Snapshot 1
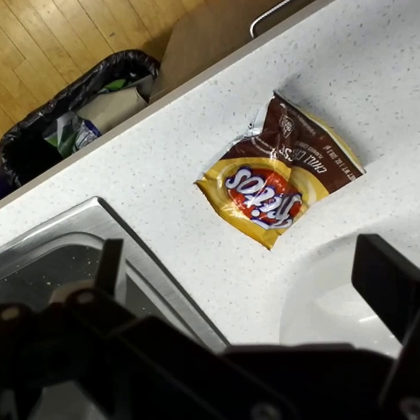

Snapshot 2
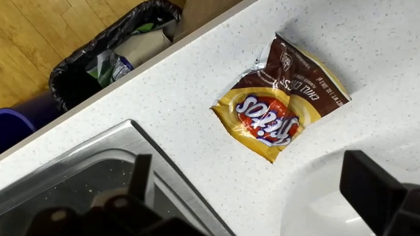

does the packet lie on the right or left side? right
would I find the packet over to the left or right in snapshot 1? right
